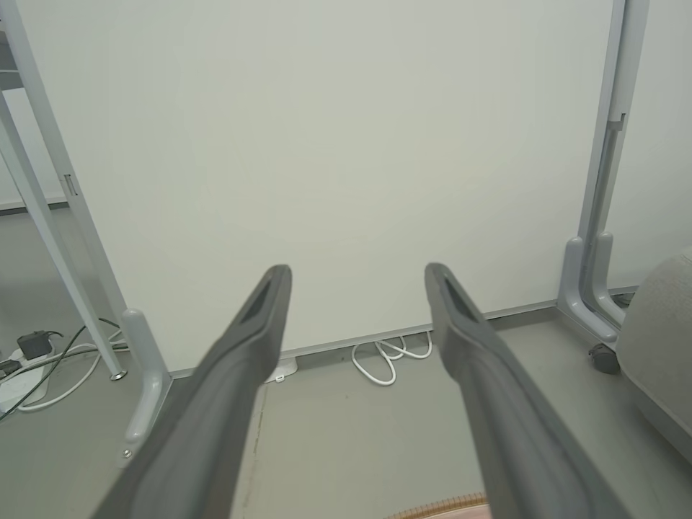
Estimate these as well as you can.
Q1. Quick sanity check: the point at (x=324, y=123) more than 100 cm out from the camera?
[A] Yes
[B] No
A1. B

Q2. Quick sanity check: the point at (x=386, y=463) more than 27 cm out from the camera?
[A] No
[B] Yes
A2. B

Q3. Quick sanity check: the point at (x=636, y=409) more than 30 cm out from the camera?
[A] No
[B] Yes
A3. B

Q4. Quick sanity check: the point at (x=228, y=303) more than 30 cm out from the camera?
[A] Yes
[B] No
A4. A

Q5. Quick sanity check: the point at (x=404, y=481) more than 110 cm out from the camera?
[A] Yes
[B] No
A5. B

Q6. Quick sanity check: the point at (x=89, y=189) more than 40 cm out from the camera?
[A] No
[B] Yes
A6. B

